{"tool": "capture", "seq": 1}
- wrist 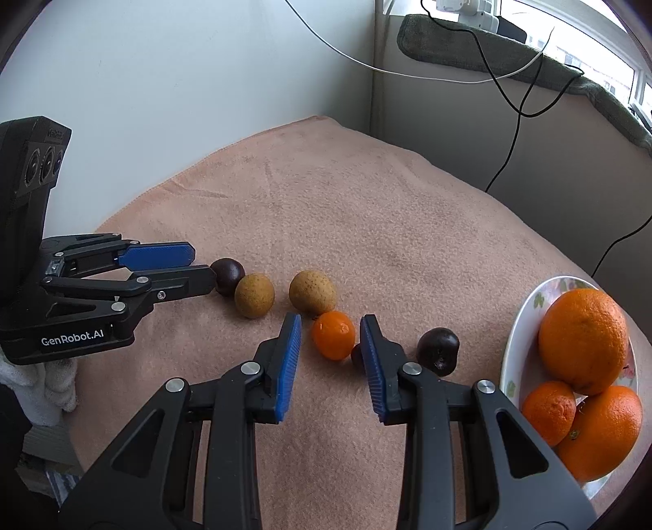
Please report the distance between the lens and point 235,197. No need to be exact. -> 23cm
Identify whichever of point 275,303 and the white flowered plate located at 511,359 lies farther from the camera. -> Point 275,303
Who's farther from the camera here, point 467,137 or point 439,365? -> Point 467,137
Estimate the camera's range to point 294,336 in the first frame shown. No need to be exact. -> 10cm
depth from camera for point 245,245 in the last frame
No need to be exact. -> 19cm
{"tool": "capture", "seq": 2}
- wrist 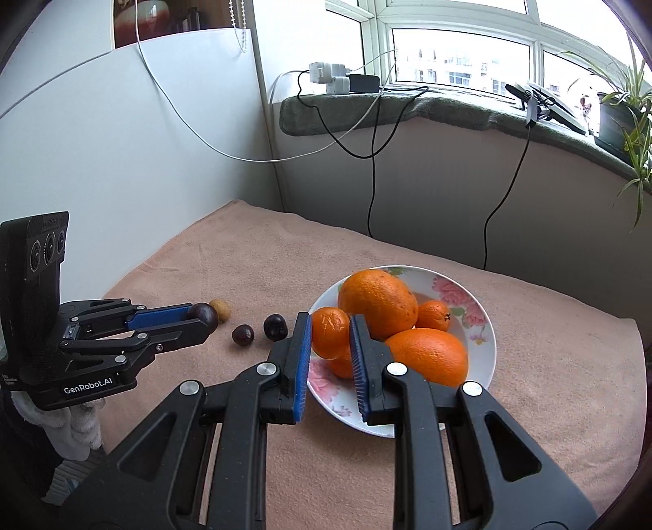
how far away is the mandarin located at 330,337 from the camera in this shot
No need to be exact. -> 12cm
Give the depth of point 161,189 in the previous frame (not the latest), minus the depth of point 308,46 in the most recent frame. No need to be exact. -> -27cm
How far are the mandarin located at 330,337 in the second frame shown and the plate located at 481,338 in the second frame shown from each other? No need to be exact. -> 16cm
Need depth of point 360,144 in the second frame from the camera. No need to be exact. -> 42cm
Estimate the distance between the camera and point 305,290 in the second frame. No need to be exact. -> 30cm
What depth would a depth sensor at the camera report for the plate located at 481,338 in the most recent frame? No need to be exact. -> 19cm
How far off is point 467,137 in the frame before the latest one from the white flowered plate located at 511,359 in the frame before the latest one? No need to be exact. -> 34cm
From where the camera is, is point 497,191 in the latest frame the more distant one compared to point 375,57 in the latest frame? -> No
